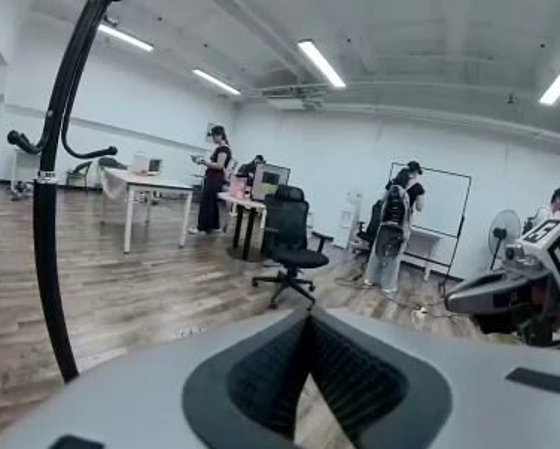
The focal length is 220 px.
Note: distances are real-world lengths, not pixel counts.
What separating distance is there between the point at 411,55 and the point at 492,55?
4.255 ft

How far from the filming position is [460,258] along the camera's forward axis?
311.5 centimetres

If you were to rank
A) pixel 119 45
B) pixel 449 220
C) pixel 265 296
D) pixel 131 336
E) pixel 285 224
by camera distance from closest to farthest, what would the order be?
pixel 131 336 → pixel 265 296 → pixel 285 224 → pixel 449 220 → pixel 119 45

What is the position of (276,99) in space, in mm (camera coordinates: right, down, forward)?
(-123, -2766, 4518)

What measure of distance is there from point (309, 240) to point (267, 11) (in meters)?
3.975

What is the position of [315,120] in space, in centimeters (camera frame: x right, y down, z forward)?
(77.7, -239.0, 474.1)

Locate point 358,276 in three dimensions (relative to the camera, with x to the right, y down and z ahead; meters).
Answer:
(1.047, 0.723, 2.903)

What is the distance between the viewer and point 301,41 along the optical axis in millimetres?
2231

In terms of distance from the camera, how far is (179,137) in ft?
17.018

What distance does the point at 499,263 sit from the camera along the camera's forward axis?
268.1 cm

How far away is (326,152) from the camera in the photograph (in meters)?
4.569

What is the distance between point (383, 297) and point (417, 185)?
4.431 ft

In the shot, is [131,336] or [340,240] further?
[340,240]

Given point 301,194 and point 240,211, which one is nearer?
point 301,194

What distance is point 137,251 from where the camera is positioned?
89.44 inches

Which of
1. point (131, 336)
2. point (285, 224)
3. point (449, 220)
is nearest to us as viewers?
point (131, 336)

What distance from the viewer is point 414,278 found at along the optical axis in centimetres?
315.7

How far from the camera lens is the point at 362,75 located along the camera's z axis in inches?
145.89

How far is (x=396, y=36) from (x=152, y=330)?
14.712ft

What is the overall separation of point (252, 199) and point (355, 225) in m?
2.337

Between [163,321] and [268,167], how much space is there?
190.0 centimetres

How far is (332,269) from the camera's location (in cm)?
307.7
